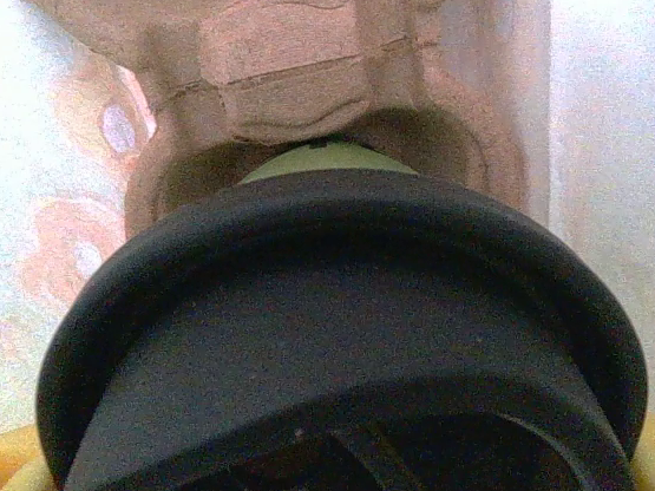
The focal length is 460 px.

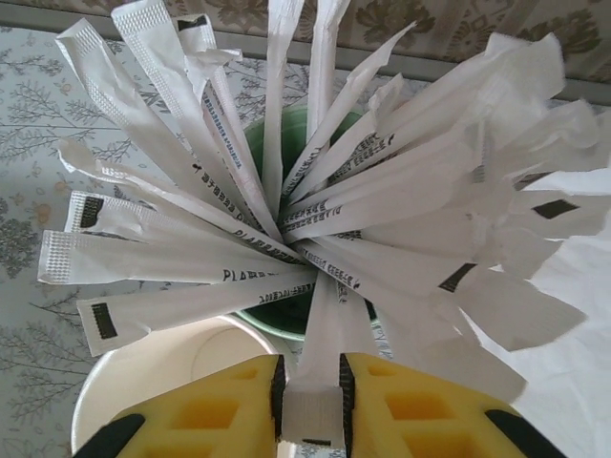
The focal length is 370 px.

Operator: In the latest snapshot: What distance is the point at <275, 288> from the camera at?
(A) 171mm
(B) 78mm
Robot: (A) 171mm
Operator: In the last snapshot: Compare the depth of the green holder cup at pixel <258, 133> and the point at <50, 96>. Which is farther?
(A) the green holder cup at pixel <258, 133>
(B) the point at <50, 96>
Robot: (B) the point at <50, 96>
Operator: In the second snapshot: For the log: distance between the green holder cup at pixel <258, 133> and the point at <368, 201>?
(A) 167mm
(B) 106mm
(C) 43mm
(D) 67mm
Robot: (D) 67mm
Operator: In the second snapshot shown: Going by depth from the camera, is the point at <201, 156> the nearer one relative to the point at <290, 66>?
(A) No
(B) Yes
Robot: (B) Yes
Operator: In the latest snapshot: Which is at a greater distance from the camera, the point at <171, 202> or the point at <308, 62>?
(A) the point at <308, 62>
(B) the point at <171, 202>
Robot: (A) the point at <308, 62>
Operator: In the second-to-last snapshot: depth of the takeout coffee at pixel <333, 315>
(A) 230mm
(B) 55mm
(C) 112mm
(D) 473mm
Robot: (B) 55mm
